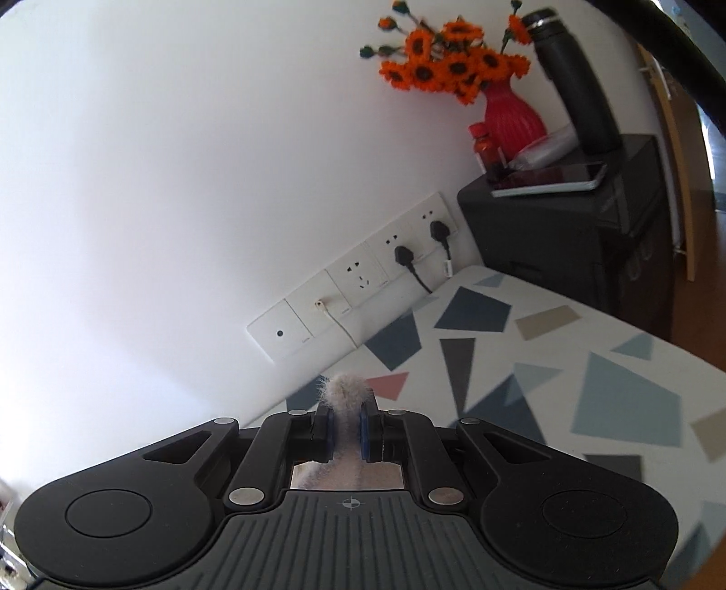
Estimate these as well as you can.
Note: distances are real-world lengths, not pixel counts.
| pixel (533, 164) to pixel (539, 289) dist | 7.6 in |
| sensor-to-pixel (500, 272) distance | 22.9 in |
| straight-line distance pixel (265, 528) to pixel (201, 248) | 21.2 in |
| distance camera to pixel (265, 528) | 1.9 in |
